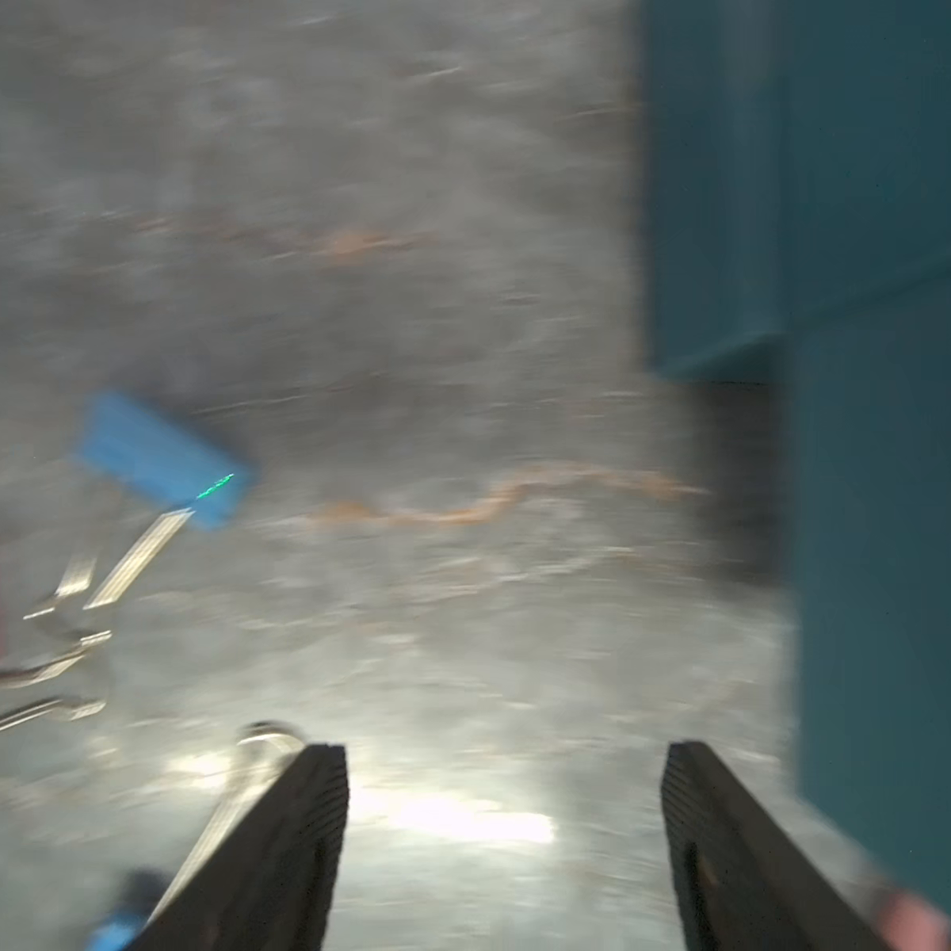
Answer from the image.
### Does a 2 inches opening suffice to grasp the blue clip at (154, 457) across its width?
yes

